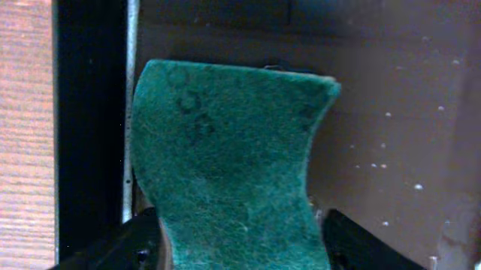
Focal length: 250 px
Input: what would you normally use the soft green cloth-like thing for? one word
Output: wiping
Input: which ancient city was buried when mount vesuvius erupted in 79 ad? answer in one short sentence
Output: the eruption buried the roman city of pompeii.
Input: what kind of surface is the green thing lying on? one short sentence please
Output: it's on a dark brownish surface speckled with small light spots.
Input: In the tool frame, where vertically is the spot at <225, 165> compared with the gripper's line of pointing? I need it in millimetres. No need to be exact. Positive means down.
Output: -25
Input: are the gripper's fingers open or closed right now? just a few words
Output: open, fingers spread apart
